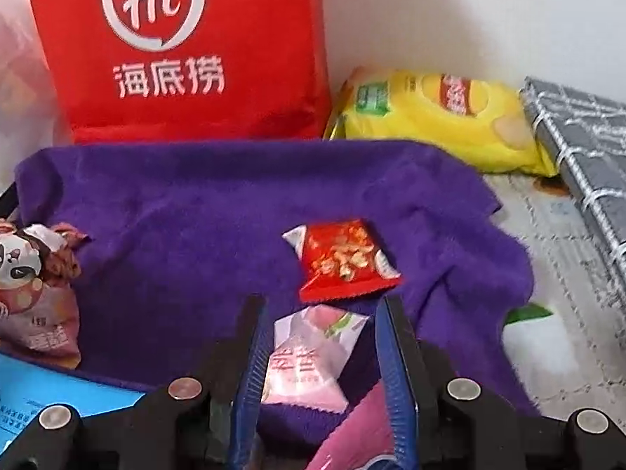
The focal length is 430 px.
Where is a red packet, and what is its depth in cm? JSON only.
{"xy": [342, 260], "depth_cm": 23.8}
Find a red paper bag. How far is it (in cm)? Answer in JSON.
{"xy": [175, 1], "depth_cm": 26.0}
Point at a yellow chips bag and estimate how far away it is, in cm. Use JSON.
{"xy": [440, 113], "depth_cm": 33.1}
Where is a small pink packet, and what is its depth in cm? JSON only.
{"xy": [307, 364], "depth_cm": 17.1}
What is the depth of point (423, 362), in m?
0.084
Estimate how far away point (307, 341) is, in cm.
18.0
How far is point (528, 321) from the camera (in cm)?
21.4
